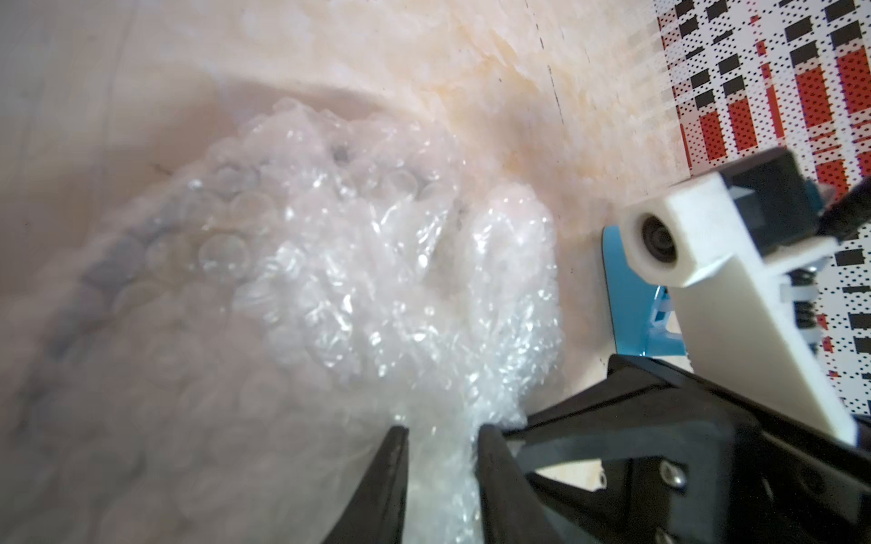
forward fingertip travel left to the blue tape dispenser near <630, 306>: 13.4 centimeters
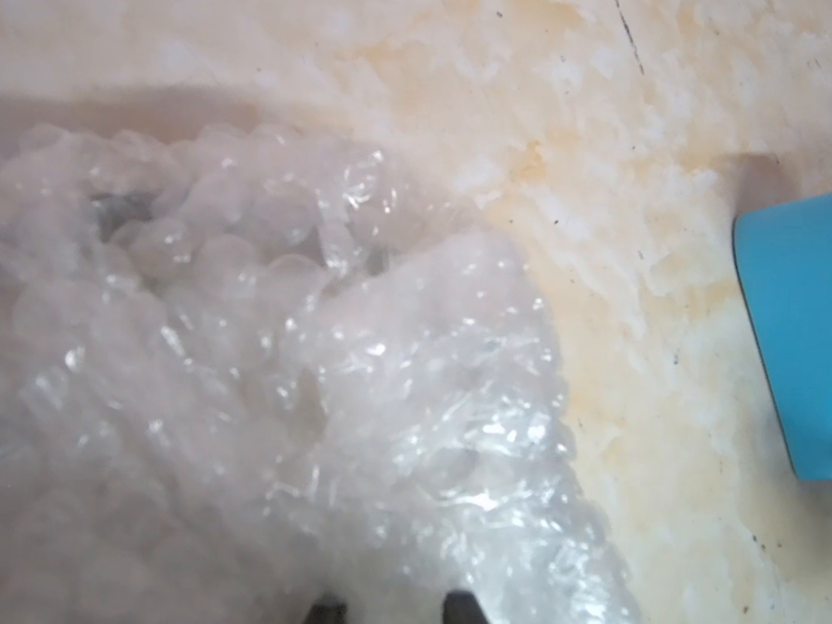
forward fingertip travel left to the wrap near <161, 365>: 0.8 centimeters
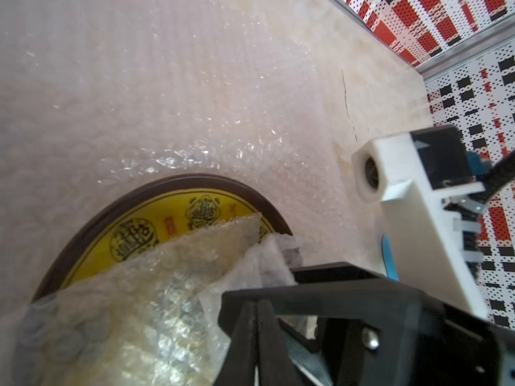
forward fingertip travel left to the bubble wrap near <211, 99>: 11.0 centimeters
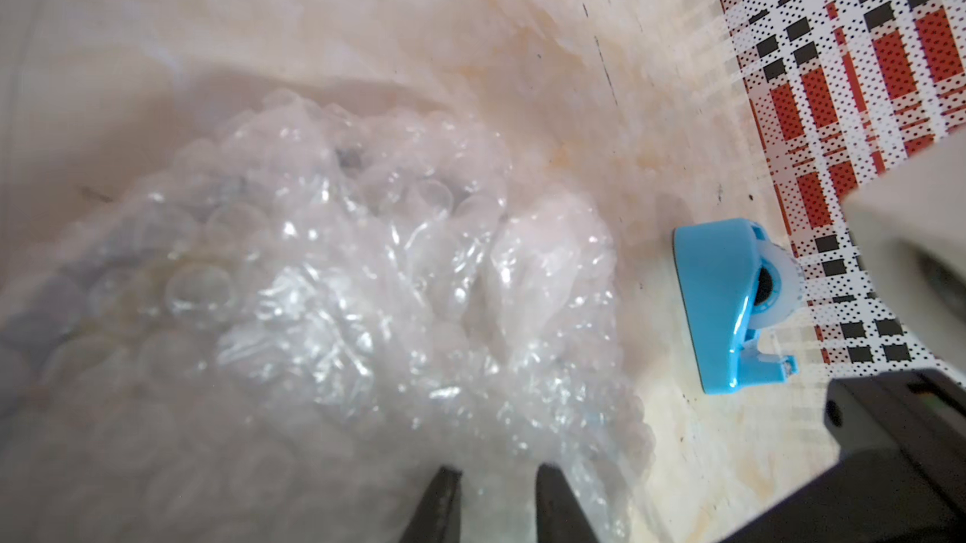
forward fingertip travel left to the blue tape dispenser near <711, 308>: 13.5 centimeters
